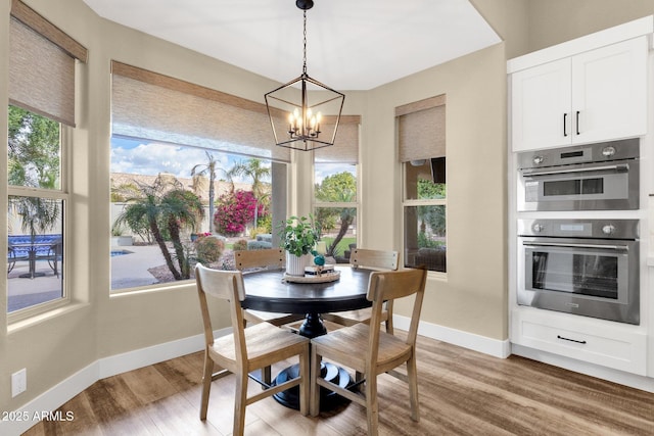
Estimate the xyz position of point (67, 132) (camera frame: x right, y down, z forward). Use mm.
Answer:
(-1815, -602, 2324)

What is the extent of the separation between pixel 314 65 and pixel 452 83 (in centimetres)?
134

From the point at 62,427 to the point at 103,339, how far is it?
0.66 m

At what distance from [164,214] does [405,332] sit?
103 inches

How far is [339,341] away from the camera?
6.27 ft

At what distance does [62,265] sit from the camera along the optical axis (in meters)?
2.29

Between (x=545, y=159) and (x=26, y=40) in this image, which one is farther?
(x=545, y=159)

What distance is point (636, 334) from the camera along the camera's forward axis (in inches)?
88.8

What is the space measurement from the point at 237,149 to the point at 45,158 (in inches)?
59.2

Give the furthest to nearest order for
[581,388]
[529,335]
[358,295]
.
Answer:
[529,335], [581,388], [358,295]

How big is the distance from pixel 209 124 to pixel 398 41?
71.6 inches

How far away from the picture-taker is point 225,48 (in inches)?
114

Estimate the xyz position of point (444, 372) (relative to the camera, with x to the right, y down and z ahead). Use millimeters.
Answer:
(899, 1185, 2547)

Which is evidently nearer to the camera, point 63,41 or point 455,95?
point 63,41

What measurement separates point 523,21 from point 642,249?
2.24m

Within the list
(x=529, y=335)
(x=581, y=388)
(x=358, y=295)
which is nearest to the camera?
(x=358, y=295)

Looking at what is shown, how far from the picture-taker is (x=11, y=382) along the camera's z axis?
1747mm

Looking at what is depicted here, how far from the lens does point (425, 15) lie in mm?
2459

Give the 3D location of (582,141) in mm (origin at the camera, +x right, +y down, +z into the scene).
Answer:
(1910, -572, 2475)

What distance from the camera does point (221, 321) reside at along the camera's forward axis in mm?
3127

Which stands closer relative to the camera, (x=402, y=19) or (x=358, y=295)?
(x=358, y=295)

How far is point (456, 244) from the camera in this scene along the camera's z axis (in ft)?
10.3

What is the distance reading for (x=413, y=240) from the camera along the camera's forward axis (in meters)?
3.65
